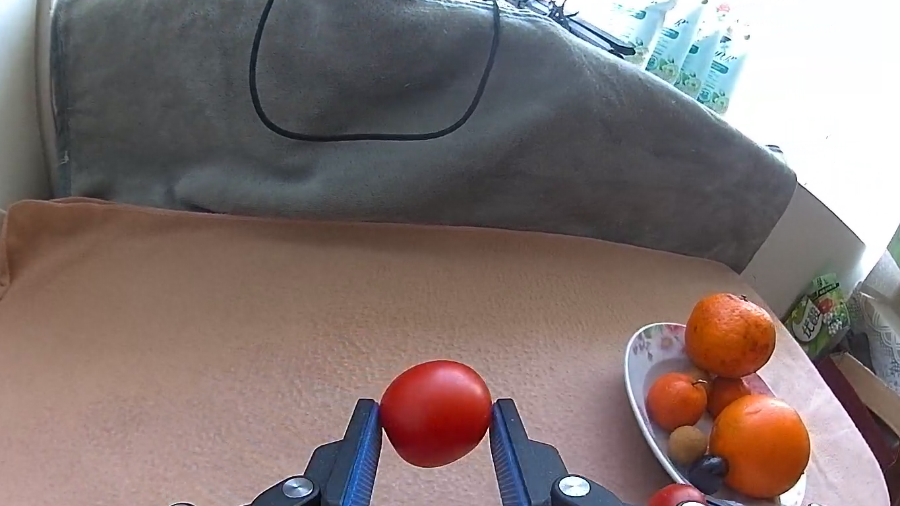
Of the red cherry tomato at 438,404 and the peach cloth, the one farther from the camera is the peach cloth.
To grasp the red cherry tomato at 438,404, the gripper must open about 31 millimeters.
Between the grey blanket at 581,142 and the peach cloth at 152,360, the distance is 333 millimeters.
